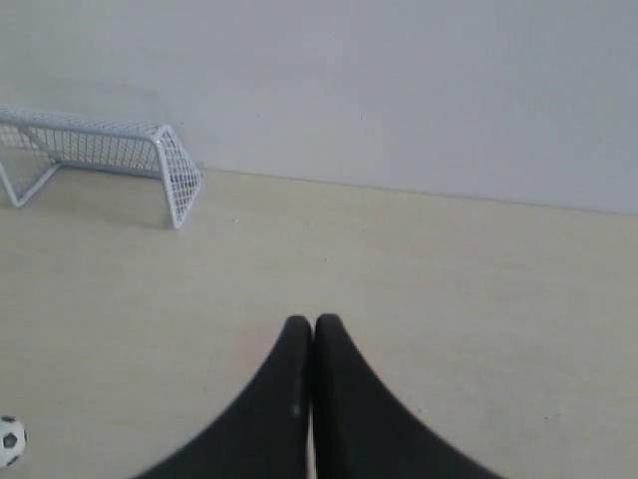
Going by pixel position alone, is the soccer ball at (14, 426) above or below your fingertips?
below
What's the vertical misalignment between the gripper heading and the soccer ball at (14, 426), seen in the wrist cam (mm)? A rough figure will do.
205 down
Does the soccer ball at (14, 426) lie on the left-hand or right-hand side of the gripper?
left
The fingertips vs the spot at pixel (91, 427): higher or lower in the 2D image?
higher
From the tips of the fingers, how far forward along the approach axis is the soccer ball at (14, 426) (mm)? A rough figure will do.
196
